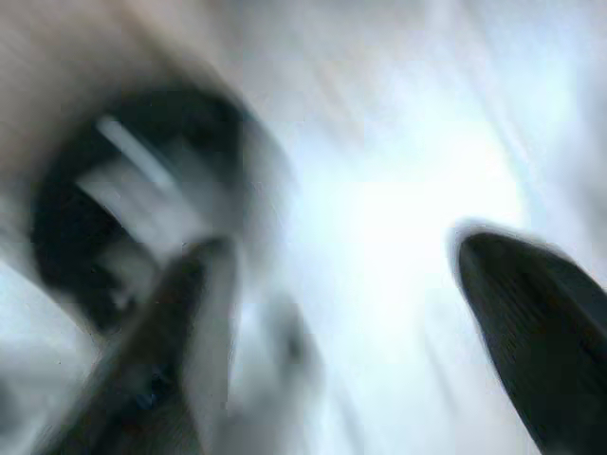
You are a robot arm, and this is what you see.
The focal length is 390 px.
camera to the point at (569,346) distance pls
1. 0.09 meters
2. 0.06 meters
2
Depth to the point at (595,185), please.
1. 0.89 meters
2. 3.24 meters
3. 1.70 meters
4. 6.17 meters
1
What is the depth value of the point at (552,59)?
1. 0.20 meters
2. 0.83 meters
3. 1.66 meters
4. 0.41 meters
2
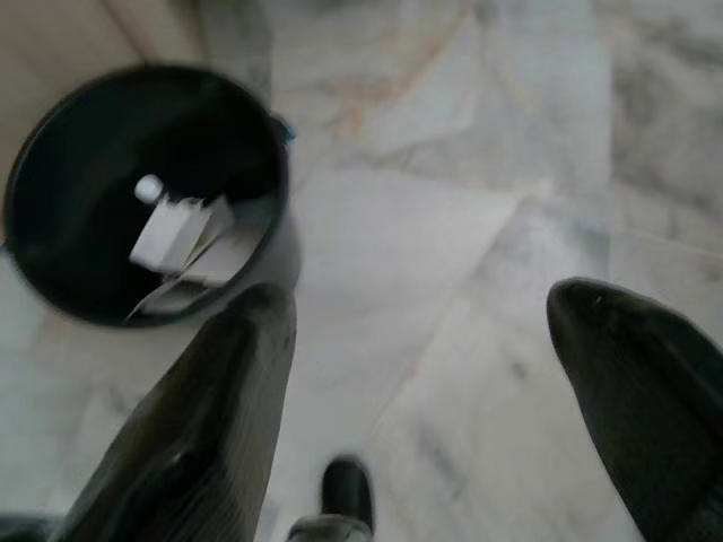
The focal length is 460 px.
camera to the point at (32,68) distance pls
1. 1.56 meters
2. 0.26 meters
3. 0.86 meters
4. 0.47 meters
4
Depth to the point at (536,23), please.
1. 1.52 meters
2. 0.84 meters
2
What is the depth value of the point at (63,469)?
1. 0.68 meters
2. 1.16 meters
1
